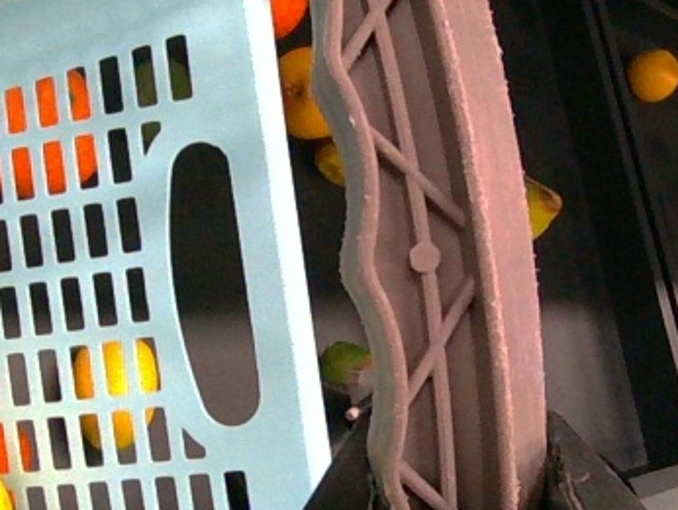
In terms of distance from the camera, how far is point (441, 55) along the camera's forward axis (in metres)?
0.080

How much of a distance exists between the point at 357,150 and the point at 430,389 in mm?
25

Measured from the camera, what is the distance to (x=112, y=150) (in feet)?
1.030

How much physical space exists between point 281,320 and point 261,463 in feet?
0.168

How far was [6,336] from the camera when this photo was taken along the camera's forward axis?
33.4 centimetres

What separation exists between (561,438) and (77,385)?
0.898 feet

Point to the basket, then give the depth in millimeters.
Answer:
(57, 81), 300 millimeters

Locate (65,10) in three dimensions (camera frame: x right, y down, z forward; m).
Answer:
(-0.099, -0.089, 0.291)

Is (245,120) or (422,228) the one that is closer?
(422,228)

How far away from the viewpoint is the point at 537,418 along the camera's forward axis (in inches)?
3.06

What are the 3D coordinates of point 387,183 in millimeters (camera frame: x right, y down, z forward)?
(5, -7, 80)

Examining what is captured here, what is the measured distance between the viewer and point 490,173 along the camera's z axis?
8.0cm

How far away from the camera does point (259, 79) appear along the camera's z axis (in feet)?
0.874

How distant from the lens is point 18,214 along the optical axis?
0.322m

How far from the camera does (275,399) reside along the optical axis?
265 mm

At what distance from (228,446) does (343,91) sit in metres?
0.221

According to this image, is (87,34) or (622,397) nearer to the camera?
(87,34)

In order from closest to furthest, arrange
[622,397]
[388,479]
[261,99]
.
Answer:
[388,479]
[261,99]
[622,397]
